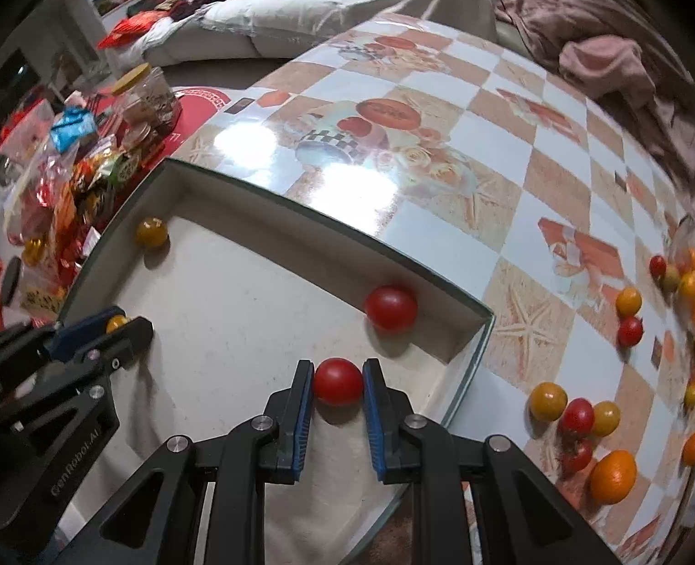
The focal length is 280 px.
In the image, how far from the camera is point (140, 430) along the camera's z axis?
11.2cm

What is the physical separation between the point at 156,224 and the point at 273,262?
82 mm

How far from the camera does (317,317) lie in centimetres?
13.7

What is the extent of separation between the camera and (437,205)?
161mm

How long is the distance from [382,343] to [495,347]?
61mm

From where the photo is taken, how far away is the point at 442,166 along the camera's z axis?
0.562ft

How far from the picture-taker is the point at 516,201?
0.529 ft

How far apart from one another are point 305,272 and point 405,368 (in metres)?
0.070

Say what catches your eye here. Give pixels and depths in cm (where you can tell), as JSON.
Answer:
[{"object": "patterned tablecloth", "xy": [503, 170], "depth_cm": 17.1}, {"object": "shallow white box", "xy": [270, 202], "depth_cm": 13.1}, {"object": "red tomato", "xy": [337, 381], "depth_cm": 10.4}, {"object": "clear bag", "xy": [684, 267]}]

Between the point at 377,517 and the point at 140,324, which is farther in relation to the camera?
the point at 140,324

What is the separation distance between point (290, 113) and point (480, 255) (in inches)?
7.07

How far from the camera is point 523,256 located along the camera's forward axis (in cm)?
14.8

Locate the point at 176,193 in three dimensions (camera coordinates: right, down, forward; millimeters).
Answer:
(-119, -65, 164)

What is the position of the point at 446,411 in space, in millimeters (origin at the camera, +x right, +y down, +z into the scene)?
(38, 49, 95)

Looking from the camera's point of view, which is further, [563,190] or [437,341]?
[563,190]

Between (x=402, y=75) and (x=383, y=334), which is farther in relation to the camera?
(x=402, y=75)

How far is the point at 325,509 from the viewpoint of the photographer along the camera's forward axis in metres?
0.102

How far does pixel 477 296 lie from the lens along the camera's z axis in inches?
5.54
